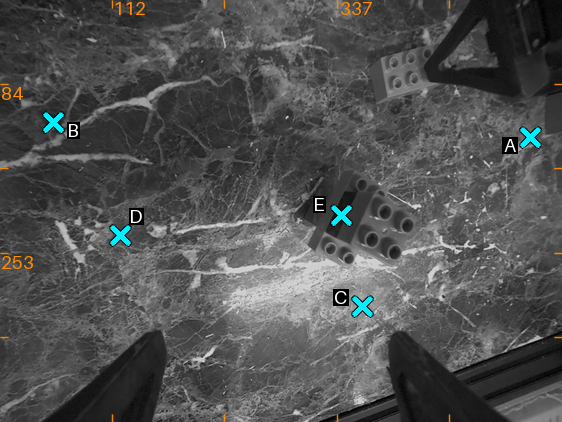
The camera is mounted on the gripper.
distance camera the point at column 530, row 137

~26.5cm.

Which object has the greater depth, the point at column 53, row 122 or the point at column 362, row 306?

The point at column 362, row 306.

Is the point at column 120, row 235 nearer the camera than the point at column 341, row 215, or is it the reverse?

The point at column 341, row 215.

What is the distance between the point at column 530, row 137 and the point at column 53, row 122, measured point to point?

~46.2cm.

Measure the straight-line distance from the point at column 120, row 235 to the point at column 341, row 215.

~18.7cm.

